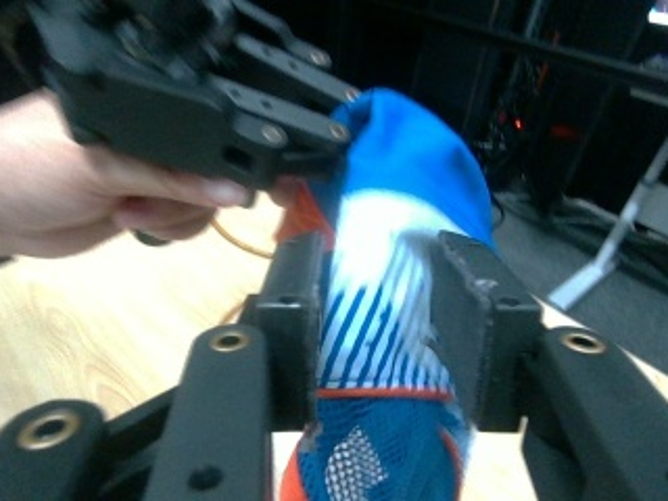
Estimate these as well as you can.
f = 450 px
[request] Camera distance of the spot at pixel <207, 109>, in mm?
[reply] Approx. 126 millimeters.
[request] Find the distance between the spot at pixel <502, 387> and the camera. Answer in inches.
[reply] Approx. 3.1 inches.
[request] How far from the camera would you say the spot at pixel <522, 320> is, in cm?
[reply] Approx. 7.5 centimeters.
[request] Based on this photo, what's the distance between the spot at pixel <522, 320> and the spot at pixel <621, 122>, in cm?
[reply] Approx. 198.9 centimeters.
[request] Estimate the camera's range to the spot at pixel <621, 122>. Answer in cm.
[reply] Approx. 169.3 centimeters.
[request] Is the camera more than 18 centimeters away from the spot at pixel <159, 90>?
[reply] No.
